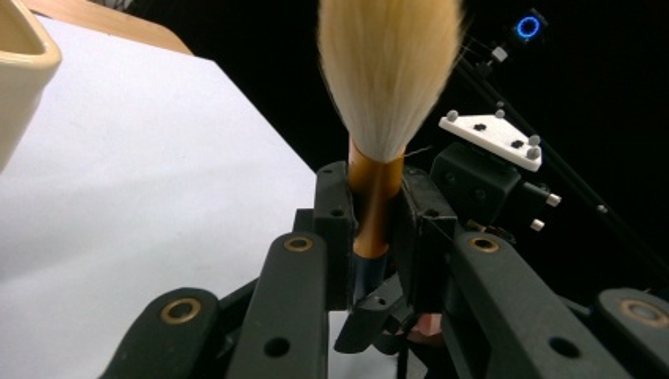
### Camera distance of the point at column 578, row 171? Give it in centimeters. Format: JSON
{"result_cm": 94.5}

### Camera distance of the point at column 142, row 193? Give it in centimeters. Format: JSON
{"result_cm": 27.2}

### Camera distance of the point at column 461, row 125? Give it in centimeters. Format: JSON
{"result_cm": 20.0}

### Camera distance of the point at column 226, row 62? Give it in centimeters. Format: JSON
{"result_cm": 117.7}

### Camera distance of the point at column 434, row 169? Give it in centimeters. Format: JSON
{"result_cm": 20.4}

